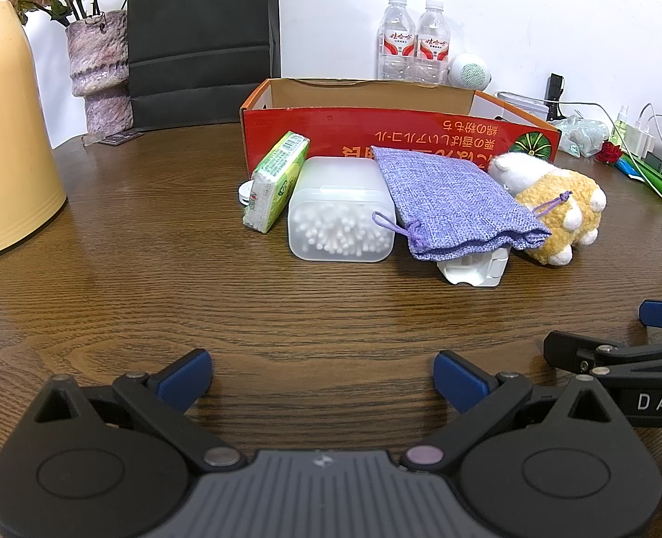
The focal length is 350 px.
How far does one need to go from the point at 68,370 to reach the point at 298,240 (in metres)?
0.151

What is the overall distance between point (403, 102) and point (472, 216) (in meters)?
0.328

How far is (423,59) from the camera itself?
497mm

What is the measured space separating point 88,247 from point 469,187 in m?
0.280

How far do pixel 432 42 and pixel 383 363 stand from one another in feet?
1.795

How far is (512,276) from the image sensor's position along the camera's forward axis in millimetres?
200

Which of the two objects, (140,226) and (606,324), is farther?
(140,226)

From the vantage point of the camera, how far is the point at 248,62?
467mm

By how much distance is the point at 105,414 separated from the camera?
77mm

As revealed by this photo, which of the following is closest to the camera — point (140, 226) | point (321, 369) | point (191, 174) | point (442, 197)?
point (321, 369)

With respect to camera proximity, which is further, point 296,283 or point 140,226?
point 140,226

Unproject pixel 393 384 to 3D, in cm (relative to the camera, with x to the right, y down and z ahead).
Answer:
(2.7, 4.9, 14.0)

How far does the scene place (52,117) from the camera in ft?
2.072

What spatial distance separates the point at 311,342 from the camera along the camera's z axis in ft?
0.522

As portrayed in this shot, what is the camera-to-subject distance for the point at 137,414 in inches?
2.75

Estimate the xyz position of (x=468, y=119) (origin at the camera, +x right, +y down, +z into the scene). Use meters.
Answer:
(0.114, -0.123, 0.252)

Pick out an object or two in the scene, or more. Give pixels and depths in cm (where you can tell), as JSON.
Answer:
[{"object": "red cardboard box", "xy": [397, 129], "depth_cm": 26.3}, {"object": "vase", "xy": [96, 73]}, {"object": "purple drawstring pouch", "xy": [452, 203], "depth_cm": 19.2}, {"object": "green tissue pack", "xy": [276, 180], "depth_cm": 20.8}]

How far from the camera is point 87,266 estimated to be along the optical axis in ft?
0.656
